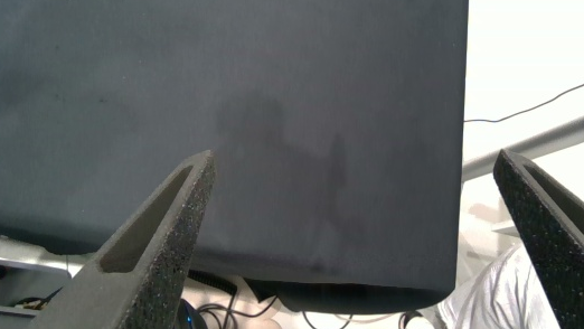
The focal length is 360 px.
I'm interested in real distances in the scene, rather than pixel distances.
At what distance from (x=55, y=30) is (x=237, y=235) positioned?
0.237m

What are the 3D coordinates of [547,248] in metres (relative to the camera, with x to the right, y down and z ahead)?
(0.067, 0.022, 0.089)

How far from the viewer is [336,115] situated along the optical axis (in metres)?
0.373

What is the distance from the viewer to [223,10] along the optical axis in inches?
14.79

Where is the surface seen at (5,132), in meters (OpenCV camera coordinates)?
(-0.225, -0.025, 0.305)

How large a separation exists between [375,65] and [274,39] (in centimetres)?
11.2

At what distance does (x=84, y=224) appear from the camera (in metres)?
0.300

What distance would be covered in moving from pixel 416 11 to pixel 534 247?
0.401 m

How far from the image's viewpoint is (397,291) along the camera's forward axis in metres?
0.385

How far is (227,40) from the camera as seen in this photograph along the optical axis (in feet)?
1.209

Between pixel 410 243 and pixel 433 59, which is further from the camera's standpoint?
pixel 433 59

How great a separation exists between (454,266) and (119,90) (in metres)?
0.363

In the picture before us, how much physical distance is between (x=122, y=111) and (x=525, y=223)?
32.0 cm

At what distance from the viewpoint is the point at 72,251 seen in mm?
326

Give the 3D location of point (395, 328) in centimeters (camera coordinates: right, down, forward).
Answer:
(30.5, 48.3, 102.8)

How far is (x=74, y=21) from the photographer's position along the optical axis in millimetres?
340

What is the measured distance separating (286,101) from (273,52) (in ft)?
0.178

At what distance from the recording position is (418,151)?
38.2 cm

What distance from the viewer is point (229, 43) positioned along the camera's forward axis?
36.8 cm

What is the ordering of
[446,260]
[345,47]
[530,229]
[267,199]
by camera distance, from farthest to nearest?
1. [345,47]
2. [446,260]
3. [267,199]
4. [530,229]

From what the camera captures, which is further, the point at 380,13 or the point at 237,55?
the point at 380,13

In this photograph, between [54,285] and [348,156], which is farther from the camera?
[54,285]

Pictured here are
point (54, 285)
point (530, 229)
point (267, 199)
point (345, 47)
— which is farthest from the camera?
point (54, 285)
